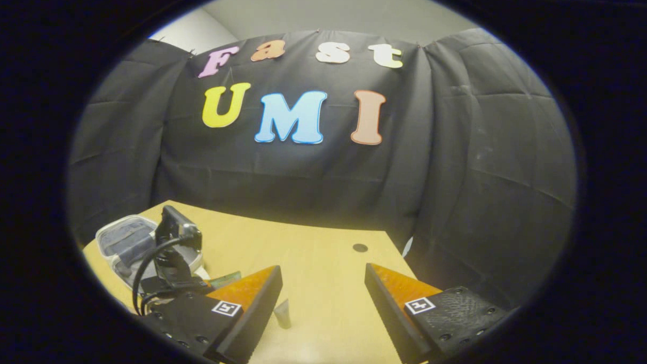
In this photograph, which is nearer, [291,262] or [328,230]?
[291,262]

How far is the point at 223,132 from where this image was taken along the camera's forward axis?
77.5 cm

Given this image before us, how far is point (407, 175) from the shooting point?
2.411 feet

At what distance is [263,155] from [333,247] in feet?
1.87

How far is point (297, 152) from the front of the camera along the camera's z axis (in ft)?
2.53

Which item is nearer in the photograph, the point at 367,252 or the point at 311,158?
the point at 367,252

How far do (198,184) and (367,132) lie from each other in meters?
0.97

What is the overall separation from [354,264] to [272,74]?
3.518 ft

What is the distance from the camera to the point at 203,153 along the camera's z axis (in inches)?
30.89

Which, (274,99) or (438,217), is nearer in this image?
(438,217)

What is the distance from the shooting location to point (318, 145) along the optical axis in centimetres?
76.4

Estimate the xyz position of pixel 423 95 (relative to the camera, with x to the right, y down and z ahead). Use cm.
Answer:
(52.5, -52.9, 67.4)

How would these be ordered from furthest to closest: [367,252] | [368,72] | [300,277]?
1. [368,72]
2. [367,252]
3. [300,277]

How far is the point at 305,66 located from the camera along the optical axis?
720 mm

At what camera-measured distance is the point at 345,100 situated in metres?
0.73

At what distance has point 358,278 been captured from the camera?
38.2 centimetres

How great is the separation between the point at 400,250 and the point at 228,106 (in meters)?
1.32

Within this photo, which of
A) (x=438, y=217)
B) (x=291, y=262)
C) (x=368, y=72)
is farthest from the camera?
(x=368, y=72)

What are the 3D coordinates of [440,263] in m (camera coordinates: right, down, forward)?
(0.501, 0.388, 0.515)

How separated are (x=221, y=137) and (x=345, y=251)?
2.866ft

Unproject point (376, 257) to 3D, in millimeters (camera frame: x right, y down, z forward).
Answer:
(171, 273, 474)

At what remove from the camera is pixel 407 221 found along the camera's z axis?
75.8 cm

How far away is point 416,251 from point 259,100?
1185 millimetres
